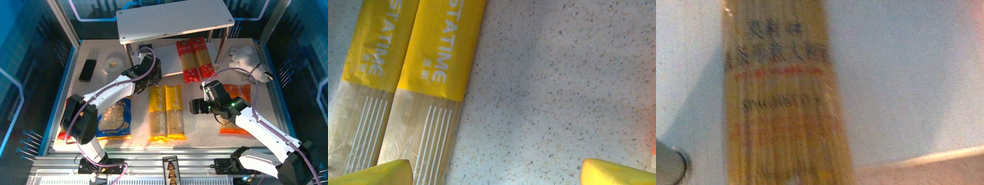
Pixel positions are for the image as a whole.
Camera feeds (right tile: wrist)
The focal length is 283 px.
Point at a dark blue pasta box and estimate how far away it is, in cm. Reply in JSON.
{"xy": [786, 125], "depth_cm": 16.0}
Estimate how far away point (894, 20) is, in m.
0.23
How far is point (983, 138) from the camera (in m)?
0.20
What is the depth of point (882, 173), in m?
0.25
